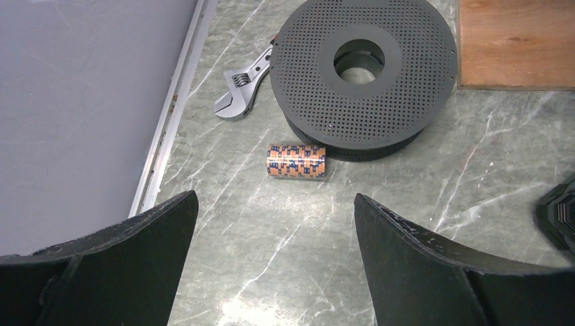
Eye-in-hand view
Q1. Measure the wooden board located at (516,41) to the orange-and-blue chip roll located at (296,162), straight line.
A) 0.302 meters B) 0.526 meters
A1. A

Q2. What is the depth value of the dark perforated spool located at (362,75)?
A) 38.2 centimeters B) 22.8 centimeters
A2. A

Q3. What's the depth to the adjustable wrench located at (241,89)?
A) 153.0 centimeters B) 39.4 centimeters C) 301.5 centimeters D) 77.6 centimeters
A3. B

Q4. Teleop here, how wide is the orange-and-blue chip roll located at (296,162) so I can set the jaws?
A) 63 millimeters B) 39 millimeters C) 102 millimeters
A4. B

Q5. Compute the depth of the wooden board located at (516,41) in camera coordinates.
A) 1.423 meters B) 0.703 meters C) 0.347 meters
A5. C

